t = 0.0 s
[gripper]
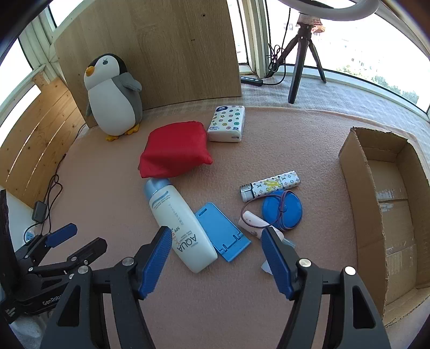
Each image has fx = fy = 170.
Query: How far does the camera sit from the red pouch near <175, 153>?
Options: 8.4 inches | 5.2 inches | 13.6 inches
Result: 8.4 inches
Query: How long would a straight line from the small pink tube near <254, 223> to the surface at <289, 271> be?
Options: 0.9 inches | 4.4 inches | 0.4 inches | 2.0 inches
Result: 4.4 inches
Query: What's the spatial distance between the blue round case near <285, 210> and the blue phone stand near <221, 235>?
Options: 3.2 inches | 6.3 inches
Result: 3.2 inches
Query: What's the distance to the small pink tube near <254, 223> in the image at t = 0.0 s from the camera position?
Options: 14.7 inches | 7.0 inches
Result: 7.0 inches
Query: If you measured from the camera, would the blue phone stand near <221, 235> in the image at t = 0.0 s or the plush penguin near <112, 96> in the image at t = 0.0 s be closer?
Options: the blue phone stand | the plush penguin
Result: the blue phone stand
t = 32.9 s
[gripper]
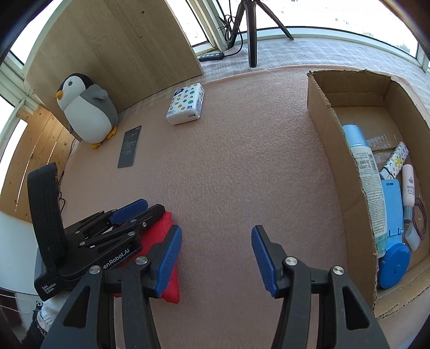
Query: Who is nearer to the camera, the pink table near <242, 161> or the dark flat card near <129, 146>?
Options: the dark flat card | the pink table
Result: the pink table
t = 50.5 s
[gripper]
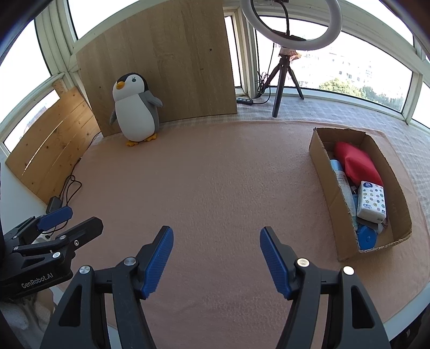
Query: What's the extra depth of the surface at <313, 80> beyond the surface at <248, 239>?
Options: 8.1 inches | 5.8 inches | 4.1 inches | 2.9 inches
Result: 8.1 inches
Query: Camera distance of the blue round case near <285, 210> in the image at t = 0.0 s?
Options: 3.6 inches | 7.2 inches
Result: 7.2 inches
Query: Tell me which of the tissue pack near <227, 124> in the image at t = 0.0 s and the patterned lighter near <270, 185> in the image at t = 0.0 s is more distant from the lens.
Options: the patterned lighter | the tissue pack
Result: the tissue pack
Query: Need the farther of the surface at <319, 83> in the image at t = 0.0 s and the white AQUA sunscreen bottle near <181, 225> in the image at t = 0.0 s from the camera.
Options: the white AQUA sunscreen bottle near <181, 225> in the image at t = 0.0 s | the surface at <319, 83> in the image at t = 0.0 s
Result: the surface at <319, 83> in the image at t = 0.0 s
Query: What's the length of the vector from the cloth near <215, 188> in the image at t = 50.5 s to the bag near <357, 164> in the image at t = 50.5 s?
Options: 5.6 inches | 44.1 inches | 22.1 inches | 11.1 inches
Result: 11.1 inches
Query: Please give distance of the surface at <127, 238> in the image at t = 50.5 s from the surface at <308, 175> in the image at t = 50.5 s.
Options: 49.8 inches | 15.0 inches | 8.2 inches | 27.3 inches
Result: 15.0 inches
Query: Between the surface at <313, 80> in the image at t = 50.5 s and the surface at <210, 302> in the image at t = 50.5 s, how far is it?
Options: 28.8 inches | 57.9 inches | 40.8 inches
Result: 28.8 inches
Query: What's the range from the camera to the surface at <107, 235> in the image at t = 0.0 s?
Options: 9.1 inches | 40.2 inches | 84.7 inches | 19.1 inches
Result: 9.1 inches
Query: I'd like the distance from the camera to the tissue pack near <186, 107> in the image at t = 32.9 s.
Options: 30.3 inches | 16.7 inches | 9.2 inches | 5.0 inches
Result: 9.2 inches
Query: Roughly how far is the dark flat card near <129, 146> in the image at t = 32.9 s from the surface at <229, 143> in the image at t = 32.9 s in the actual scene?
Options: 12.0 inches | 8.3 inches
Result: 8.3 inches
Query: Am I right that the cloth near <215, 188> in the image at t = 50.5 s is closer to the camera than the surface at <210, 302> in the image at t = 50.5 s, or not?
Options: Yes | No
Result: No
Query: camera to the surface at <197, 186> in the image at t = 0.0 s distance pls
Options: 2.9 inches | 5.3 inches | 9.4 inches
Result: 9.4 inches
